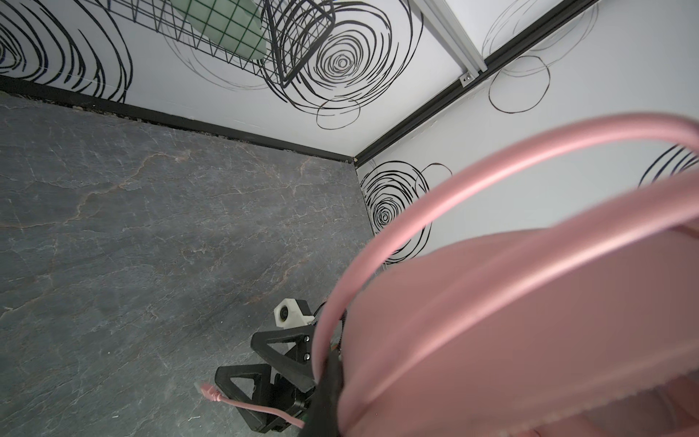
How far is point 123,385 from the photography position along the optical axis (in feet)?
1.034

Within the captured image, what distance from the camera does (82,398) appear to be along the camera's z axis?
0.289 metres

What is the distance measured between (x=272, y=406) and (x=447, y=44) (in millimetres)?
651

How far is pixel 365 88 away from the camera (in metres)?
0.572

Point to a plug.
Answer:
(207,390)

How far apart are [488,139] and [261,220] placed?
57.1 centimetres

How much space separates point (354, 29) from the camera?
43.0cm

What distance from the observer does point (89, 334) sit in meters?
0.309

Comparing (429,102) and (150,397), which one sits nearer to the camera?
(150,397)

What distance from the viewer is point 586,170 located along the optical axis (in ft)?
1.595

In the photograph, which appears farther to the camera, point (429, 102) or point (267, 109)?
point (429, 102)

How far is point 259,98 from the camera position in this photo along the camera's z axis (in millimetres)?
515

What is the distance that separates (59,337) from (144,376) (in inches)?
4.13

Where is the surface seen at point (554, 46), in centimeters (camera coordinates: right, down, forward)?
(44.0, -34.8, 51.5)

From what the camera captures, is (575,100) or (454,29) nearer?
(454,29)

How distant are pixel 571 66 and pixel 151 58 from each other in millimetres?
782

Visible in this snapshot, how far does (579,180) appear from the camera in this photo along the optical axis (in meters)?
0.494

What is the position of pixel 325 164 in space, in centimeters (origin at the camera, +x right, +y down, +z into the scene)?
(-6.4, -16.1, 72.4)
